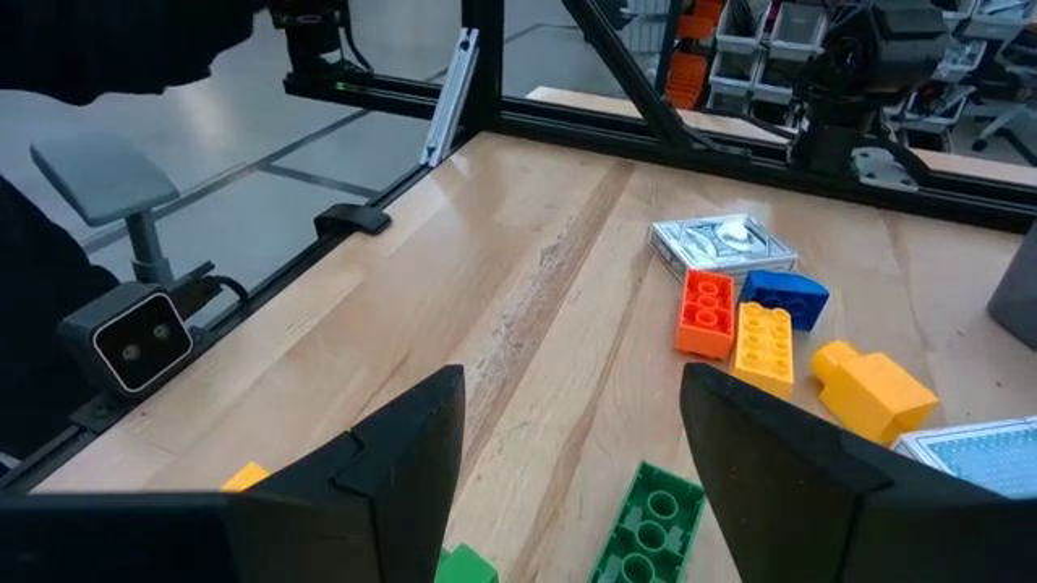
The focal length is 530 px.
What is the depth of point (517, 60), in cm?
341.1
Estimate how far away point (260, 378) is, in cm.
30.2
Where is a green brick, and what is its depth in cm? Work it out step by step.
Location: (645, 551)
Edge pixels: (614, 520), (688, 552)
Apparent size = √((688 − 614)² + (552 − 520)²) = 81 px
Real size ≈ 3.2 cm
Distance = focal length × real size ÷ apparent size = 530 × 3.2 ÷ 81 = 20.9 cm
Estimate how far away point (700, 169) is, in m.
0.539
